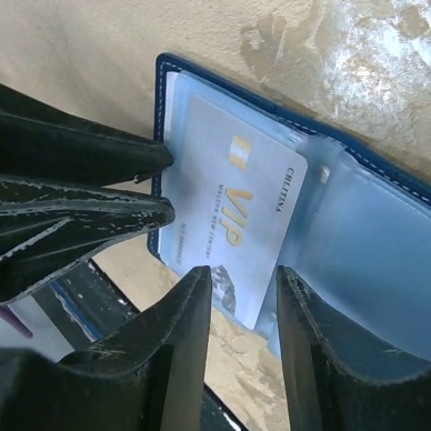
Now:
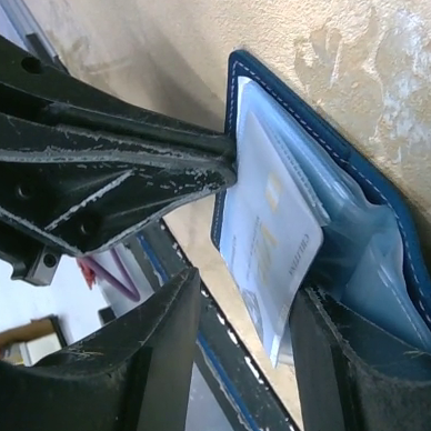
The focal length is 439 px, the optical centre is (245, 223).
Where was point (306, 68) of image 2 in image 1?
[252, 51]
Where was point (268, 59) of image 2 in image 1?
[213, 48]
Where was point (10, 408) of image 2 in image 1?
on the gripper
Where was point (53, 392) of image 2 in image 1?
on the gripper
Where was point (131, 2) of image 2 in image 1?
[50, 9]
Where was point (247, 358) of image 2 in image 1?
hidden
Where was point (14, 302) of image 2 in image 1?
out of view
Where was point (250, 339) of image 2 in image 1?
hidden
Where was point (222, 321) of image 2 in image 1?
hidden
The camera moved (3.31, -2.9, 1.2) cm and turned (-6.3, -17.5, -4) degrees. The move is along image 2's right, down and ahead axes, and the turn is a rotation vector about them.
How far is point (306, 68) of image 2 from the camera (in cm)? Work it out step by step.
Match in image 1: (252, 51)
Lens distortion: small
Without the rotation = (252, 51) rotated by (6.3, 17.5, 4) degrees = (411, -14)
Disparity in x = 411 − 306 = 105 px
Pixels from centre = 411 − 245 = 166 px
Depth = (focal length × move right − pixels from centre × move ahead) / disparity = (439 × 3.31 − 166 × 1.2) / 105 = (1453.09 − 199.2) / 105 = 1253.89 / 105 = 11.9 cm
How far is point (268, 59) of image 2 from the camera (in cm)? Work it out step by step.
Match in image 1: (213, 48)
Lens distortion: small
Without the rotation = (213, 48) rotated by (6.3, 17.5, 4) degrees = (366, -14)
Disparity in x = 366 − 268 = 98 px
Pixels from centre = 366 − 245 = 121 px
Depth = (focal length × move right − pixels from centre × move ahead) / disparity = (439 × 3.31 − 121 × 1.2) / 98 = (1453.09 − 145.2) / 98 = 1307.89 / 98 = 13.3 cm
